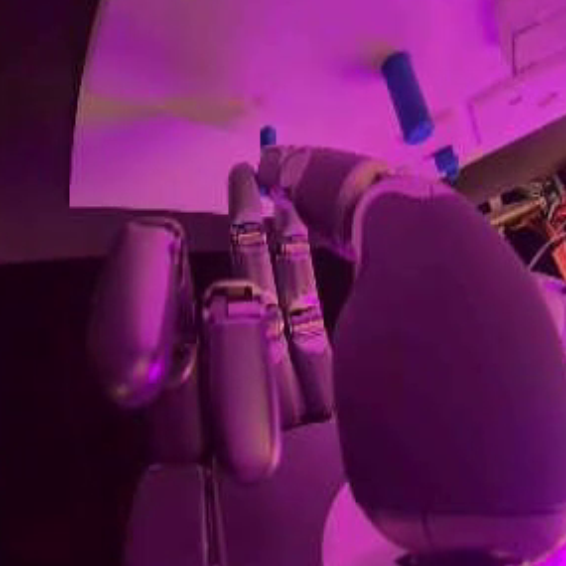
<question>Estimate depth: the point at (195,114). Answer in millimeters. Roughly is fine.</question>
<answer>126 mm</answer>
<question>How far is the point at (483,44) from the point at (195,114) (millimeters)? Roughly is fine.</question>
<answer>173 mm</answer>
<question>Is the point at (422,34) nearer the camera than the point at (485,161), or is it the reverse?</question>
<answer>the point at (422,34)</answer>
